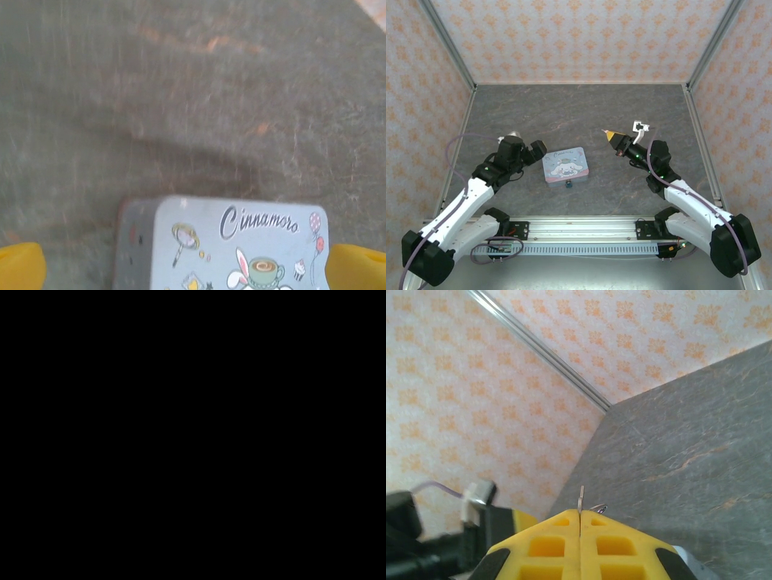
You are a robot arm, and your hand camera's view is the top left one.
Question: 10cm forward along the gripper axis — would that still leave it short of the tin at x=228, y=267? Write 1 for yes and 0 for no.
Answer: 0

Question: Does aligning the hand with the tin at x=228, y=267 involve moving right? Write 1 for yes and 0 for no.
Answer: 1

